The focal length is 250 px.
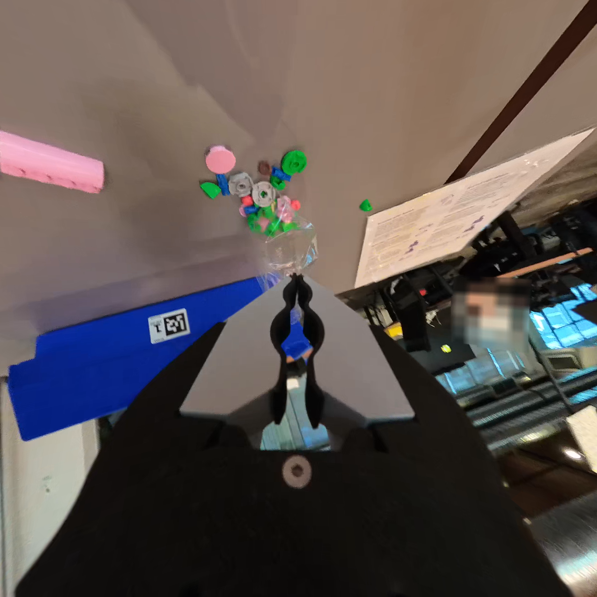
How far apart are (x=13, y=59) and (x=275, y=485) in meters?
0.148

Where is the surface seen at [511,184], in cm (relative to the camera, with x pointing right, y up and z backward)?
(24.9, 13.3, -29.2)

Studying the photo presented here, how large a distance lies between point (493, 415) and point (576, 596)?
11.720ft

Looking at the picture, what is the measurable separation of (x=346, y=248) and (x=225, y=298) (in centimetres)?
16.2

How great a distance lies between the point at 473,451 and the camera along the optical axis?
57 millimetres

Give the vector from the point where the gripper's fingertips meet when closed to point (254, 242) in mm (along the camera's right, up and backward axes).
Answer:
(-41, 39, -84)

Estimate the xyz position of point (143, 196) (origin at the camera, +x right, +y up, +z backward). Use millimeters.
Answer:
(-91, 60, -148)

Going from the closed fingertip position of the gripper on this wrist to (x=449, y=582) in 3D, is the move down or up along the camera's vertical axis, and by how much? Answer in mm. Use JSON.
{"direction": "down", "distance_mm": 57}

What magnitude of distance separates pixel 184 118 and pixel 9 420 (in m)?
4.185

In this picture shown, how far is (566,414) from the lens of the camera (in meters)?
4.080

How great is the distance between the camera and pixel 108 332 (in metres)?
0.270

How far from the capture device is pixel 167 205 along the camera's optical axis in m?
0.161

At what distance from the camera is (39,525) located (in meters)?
2.301

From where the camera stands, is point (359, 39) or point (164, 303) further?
point (164, 303)

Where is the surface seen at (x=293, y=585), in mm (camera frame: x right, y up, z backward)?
(-1, -43, -37)

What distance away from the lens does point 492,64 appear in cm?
13.9

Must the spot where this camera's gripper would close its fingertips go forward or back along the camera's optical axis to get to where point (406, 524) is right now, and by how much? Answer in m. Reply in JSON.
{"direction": "back", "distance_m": 0.109}

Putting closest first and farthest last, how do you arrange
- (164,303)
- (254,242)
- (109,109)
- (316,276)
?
(109,109), (254,242), (164,303), (316,276)

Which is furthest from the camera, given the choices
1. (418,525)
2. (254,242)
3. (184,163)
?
(254,242)

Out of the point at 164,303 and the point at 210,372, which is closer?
the point at 210,372

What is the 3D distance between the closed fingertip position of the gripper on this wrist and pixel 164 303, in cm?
20.5

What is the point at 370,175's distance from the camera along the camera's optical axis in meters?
0.197

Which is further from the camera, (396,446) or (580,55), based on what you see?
(580,55)

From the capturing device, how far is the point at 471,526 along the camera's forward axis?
4.3 centimetres

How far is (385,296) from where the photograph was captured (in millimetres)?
4115

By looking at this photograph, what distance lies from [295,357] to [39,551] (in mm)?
3658

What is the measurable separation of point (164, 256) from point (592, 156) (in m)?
3.224
